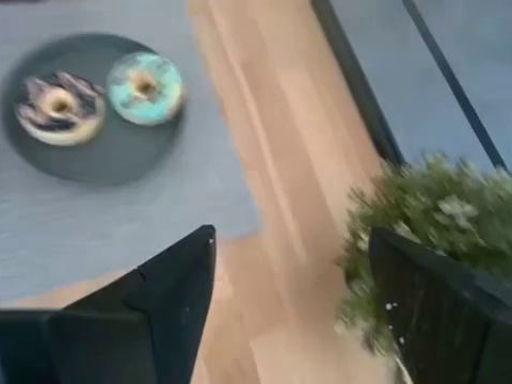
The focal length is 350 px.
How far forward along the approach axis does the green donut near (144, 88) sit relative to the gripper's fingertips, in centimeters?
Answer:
Still 30.8 cm.
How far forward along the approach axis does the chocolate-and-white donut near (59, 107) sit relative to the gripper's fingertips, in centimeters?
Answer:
Still 27.8 cm.
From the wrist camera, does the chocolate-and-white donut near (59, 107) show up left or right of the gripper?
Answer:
Left, as far as I can tell.
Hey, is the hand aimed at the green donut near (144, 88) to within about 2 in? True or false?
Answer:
false
